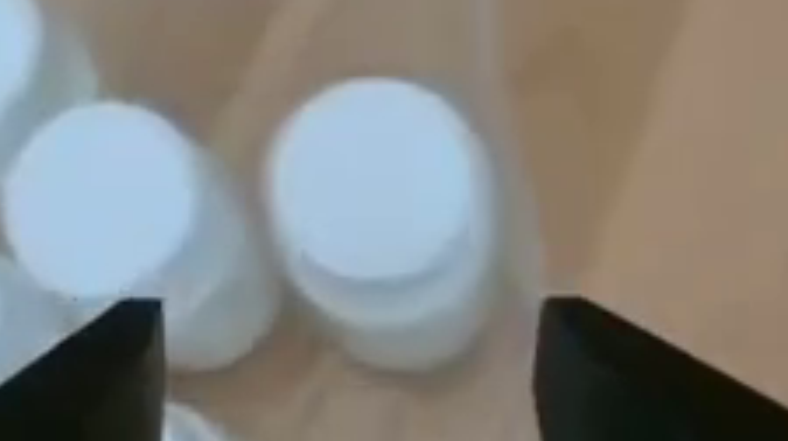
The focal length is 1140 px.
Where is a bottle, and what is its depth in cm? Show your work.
Pixel: (379, 169)
Opposite edges: (273, 230), (494, 218)
Size in pixels = sqrt((494 - 273)^2 + (230 - 218)^2) = 221 px
Real size ≈ 3.6 cm
Distance = focal length * real size / size in pixels = 1140 * 3.6 / 221 = 18.6 cm
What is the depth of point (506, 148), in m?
0.26
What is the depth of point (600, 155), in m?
0.26
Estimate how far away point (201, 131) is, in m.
0.28
